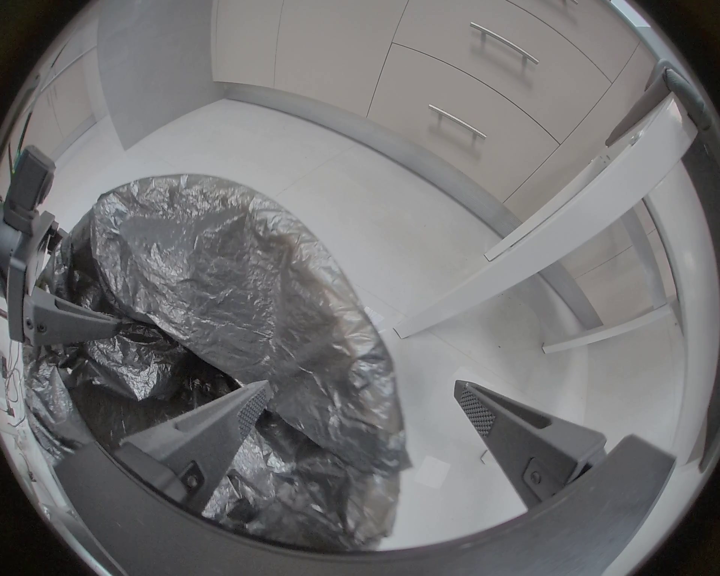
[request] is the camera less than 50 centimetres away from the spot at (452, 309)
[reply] Yes.
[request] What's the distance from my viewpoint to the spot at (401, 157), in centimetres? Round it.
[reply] ~54 centimetres.
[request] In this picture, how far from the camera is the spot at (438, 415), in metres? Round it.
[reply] ~0.30 metres.
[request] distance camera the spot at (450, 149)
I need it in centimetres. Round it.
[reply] ~41 centimetres.
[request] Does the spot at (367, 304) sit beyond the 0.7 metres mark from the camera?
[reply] No.
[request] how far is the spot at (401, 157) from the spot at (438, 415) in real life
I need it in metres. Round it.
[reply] ~0.69 metres.
